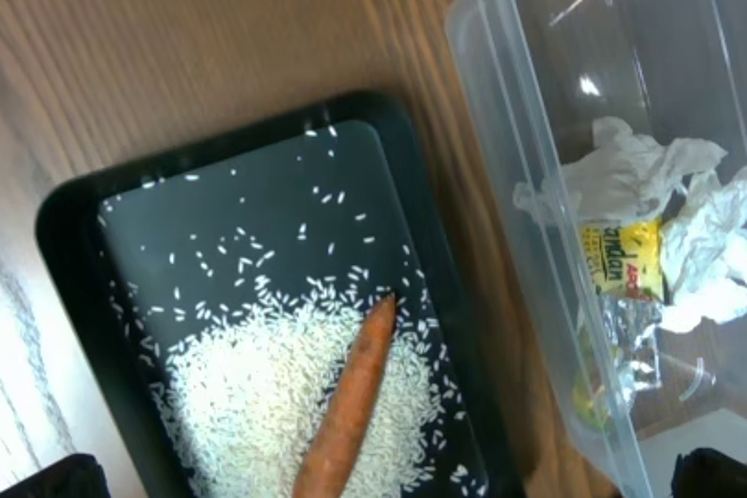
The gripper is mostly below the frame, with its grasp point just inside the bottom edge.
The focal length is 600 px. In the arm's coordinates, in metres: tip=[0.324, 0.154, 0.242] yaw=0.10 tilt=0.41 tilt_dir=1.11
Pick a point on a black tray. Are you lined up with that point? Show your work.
Black tray: at (130, 214)
Where the gripper would land: (282, 282)
Gap right in the picture ≈ -0.080 m
Gap up in the picture ≈ 0.037 m
Picture right, in the arm's axes = (cos(yaw), sin(yaw)) = (cos(0.10), sin(0.10)) = (0.995, 0.100)
Picture up, in the arm's axes = (-sin(yaw), cos(yaw)) = (-0.100, 0.995)
Move = gap right · picture right + gap up · picture up = -0.080 · (0.995, 0.100) + 0.037 · (-0.100, 0.995) = (-0.083, 0.029) m
New position = tip + move = (0.324, 0.154) + (-0.083, 0.029) = (0.241, 0.183) m
Length of the move = √((-0.083)² + 0.029²) = 0.088 m
Lined up (within 0.02 m)? 0.088 ≥ 0.02, so no
